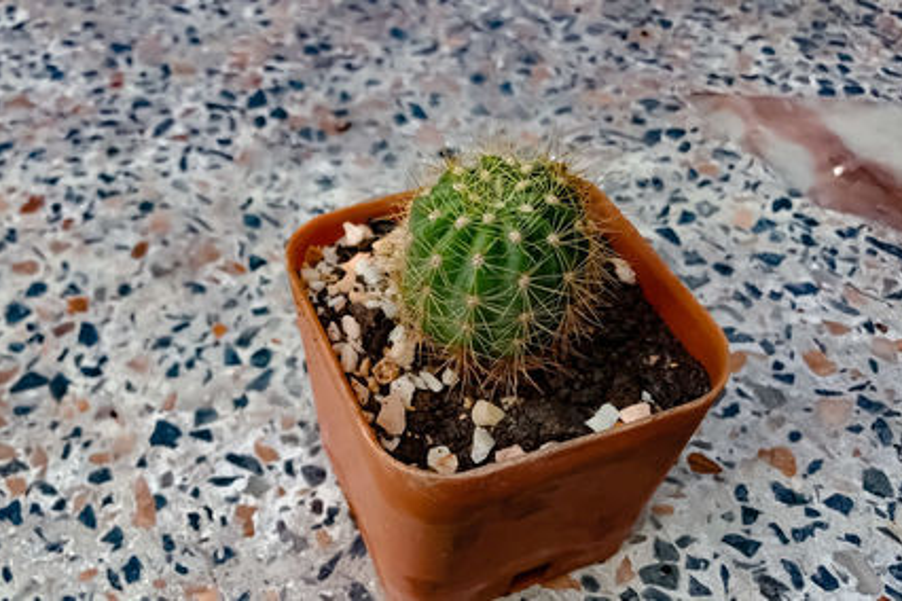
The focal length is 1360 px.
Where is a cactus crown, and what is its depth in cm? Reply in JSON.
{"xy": [500, 261], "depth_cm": 22.8}
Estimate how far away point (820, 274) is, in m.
0.333
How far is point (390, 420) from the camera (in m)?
0.250
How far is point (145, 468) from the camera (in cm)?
30.2
